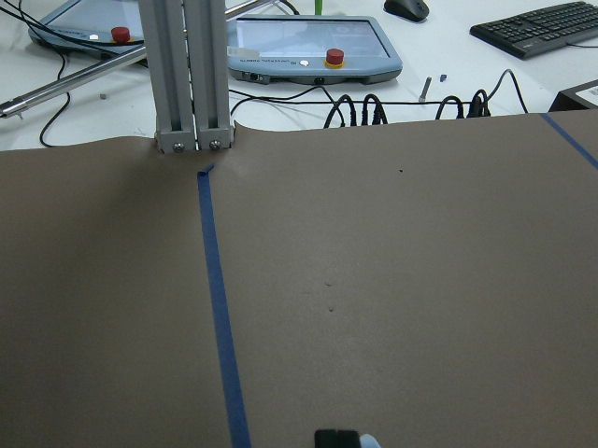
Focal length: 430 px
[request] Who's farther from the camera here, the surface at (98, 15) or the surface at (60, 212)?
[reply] The surface at (98, 15).
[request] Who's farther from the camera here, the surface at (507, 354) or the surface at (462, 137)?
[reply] The surface at (462, 137).
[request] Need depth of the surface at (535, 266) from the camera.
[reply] 0.344 metres.
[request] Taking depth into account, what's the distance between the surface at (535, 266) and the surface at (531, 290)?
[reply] 0.028 metres.
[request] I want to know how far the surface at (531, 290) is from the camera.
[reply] 0.326 metres.
